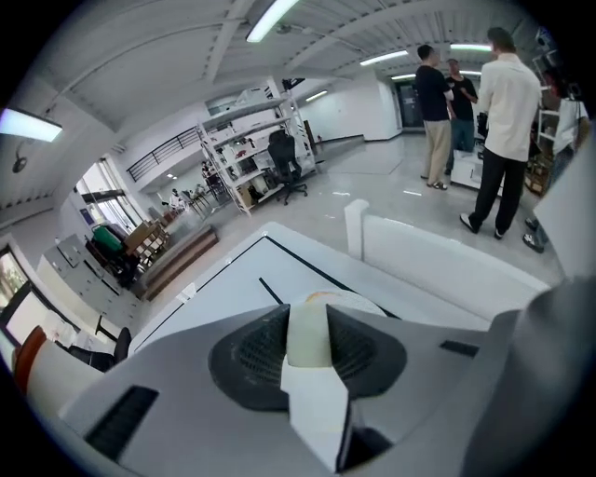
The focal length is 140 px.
<question>closer one? point 211,279 / point 255,215
Reply in plain English.</question>
<answer>When point 211,279 and point 255,215 are compared by distance to the camera, the closer is point 211,279.</answer>
<question>Am I right that point 295,191 is closer to the camera than point 278,216, or not? Write 1 for yes and 0 for no.</question>
<answer>0</answer>
<question>Distance from camera to point 290,198 minus distance to point 307,244: what is it? Reply in plain English.</question>
<answer>The distance from the camera to point 290,198 exceeds that to point 307,244 by 7.7 ft.</answer>
<question>How far from the camera would you say point 342,167 is? Reply in plain English.</question>
<answer>From the viewpoint of this photo, point 342,167 is 10.3 ft away.</answer>
<question>Give the 3D distance separating point 255,215 and point 211,279. Reply in plain English.</question>
<answer>Point 211,279 lies at a distance from point 255,215 of about 7.9 ft.</answer>
